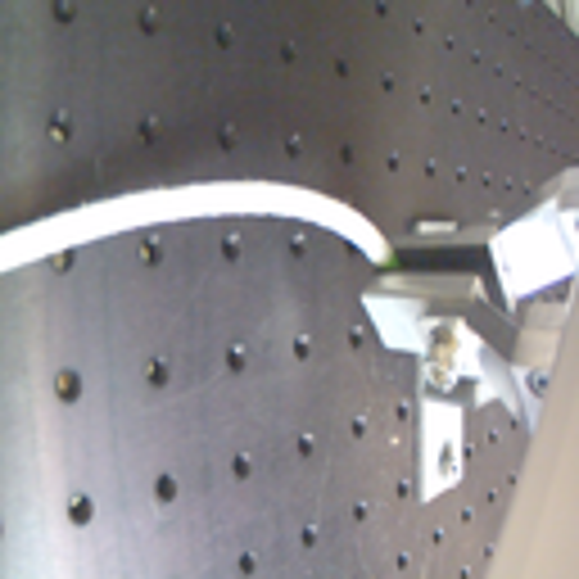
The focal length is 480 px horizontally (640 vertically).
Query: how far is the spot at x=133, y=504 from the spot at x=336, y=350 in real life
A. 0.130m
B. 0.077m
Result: B
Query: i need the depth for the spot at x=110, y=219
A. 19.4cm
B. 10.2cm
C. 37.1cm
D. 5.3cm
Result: B
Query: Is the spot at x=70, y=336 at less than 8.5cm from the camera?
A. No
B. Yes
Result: A
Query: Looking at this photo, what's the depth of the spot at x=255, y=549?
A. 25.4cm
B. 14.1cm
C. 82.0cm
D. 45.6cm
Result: B
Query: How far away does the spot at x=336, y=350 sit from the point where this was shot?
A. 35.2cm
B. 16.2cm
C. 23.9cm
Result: B
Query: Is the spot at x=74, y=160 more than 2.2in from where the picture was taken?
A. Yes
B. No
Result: A
